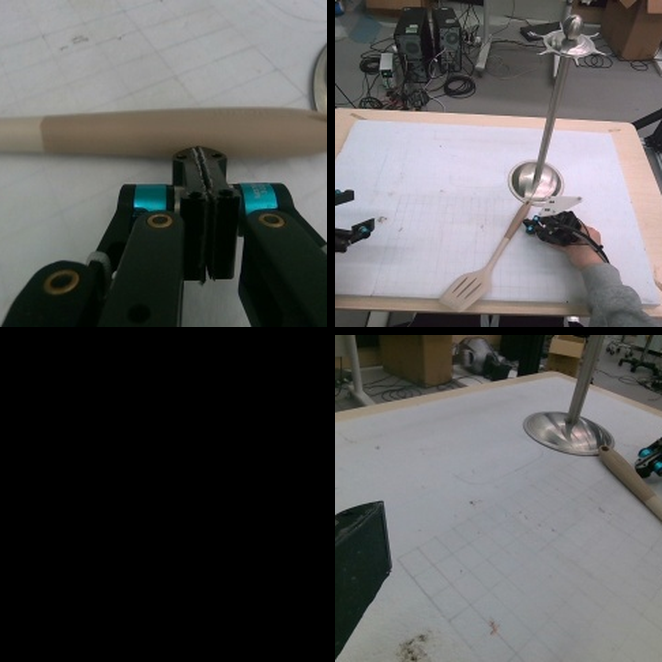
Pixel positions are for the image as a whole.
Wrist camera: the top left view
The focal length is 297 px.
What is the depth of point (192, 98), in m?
0.136
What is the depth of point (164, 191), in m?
0.084
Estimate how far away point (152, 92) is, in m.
0.138
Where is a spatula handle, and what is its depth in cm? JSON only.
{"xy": [150, 132], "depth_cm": 10.1}
